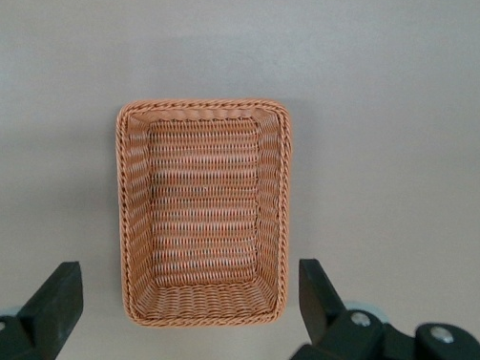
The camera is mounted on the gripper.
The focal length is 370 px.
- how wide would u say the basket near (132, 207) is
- 23.7 centimetres
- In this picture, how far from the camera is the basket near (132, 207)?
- 53.4 centimetres
